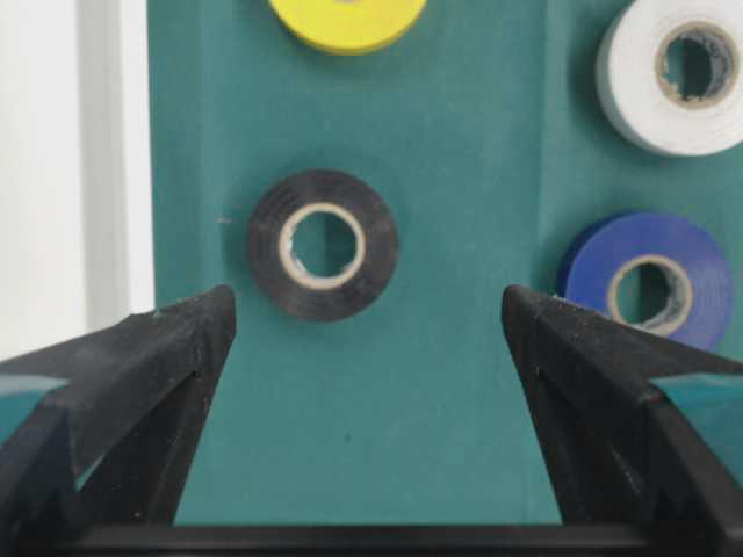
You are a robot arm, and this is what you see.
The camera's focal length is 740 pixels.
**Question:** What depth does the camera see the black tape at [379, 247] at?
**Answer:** approximately 322mm

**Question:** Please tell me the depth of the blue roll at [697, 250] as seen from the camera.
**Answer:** approximately 324mm

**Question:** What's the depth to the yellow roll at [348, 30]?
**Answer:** approximately 312mm

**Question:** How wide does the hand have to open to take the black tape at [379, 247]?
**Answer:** approximately 66mm

